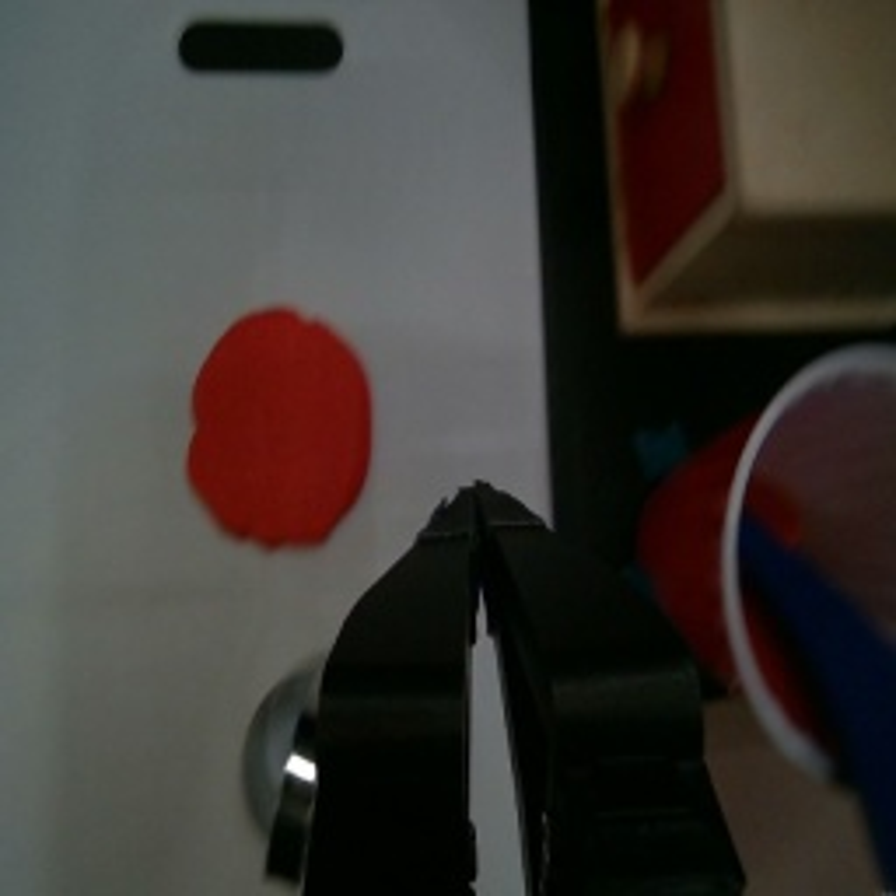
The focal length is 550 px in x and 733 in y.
- range the white cutting board @ (x=141, y=211) to the flat red dough @ (x=281, y=428): 11 centimeters
- the flat red dough - width: 8 centimeters
- lens-to-white cutting board distance: 26 centimeters
